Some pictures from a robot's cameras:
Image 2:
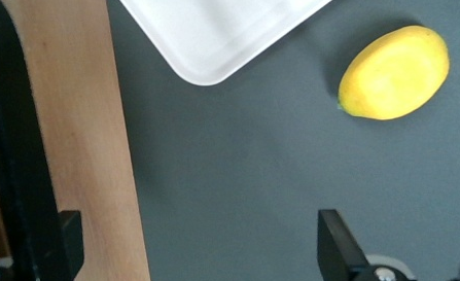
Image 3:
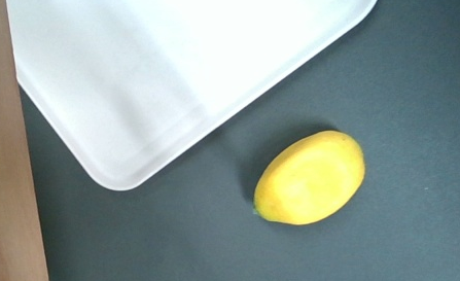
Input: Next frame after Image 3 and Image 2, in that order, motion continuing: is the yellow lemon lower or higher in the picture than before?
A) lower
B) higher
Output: B
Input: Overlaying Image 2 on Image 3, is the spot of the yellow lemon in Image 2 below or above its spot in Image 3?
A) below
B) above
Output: B
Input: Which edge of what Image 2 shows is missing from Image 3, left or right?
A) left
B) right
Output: A
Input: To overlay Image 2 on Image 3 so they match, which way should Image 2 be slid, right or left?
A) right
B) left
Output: B
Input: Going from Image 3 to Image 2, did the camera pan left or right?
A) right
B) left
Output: B
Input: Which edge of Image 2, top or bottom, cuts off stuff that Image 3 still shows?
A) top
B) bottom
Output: A
